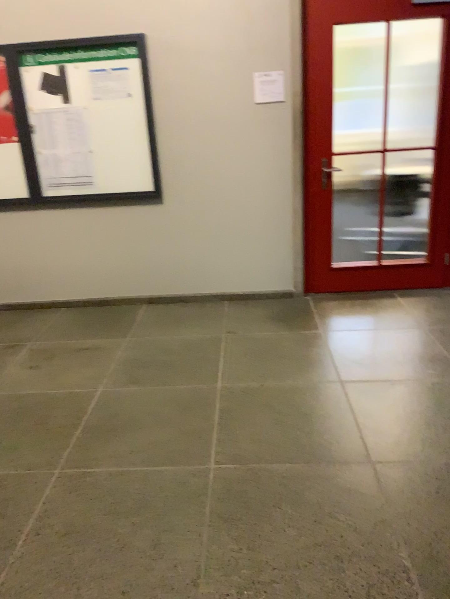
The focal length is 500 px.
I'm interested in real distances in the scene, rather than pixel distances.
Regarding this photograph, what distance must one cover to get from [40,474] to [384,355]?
1.98 metres

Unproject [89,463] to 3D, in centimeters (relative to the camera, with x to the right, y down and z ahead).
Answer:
(-59, 75, 219)

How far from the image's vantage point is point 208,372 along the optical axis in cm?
291

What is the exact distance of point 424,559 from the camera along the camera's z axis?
1.62 m

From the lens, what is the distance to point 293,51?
354cm

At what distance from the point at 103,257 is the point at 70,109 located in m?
1.13

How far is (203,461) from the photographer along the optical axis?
216 cm

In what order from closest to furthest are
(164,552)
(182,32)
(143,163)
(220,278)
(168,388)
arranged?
(164,552) → (168,388) → (182,32) → (143,163) → (220,278)

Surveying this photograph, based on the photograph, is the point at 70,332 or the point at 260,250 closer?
the point at 70,332

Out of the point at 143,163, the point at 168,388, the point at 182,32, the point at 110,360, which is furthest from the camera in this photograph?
the point at 143,163

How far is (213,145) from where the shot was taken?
147 inches

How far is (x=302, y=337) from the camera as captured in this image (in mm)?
3297

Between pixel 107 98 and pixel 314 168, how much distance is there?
1612 millimetres

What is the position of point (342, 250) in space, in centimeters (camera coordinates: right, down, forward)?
(95, -34, 401)

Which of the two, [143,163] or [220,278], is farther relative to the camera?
[220,278]

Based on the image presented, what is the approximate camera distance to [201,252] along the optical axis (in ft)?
13.1

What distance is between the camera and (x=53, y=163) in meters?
3.79

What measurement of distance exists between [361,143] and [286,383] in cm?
202

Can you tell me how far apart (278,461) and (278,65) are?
2.75 metres

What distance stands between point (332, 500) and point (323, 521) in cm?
11

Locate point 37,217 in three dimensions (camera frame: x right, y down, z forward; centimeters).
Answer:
(-147, -59, 393)

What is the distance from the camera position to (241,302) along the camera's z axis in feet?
13.1

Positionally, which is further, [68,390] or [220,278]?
[220,278]
